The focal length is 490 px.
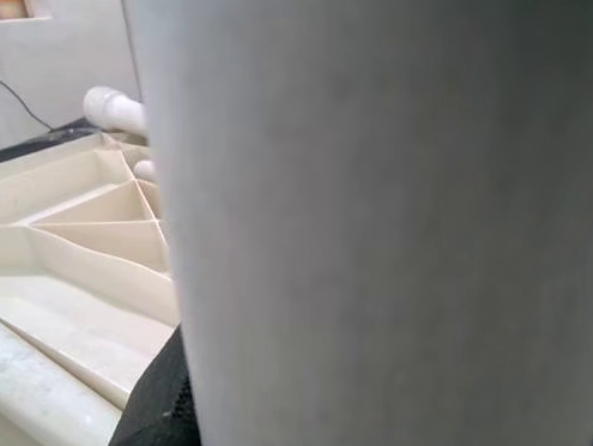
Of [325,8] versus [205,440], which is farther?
[205,440]

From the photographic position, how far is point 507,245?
0.149 ft

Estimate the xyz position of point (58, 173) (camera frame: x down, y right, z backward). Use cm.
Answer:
(-4.4, -21.0, -43.4)

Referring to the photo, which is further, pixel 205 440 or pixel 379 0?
pixel 205 440

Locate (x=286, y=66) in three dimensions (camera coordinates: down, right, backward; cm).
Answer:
(-1.4, -0.1, -4.2)

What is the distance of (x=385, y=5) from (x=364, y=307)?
0.090 feet

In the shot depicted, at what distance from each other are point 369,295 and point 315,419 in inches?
0.66

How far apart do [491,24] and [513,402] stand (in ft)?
0.127

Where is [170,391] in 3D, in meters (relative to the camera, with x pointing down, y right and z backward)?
(0.023, -0.017, -0.066)

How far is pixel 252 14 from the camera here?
0.042 metres

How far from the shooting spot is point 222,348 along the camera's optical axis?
5.6 cm

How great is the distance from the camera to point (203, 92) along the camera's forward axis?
46 mm

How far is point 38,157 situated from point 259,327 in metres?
0.444

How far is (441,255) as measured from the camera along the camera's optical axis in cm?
4.6

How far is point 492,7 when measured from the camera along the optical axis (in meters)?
0.039

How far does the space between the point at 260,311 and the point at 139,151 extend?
414 millimetres

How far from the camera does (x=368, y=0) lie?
0.129 ft

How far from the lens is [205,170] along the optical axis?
0.049 metres

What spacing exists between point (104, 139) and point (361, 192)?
0.474 meters

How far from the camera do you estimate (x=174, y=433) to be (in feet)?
0.202
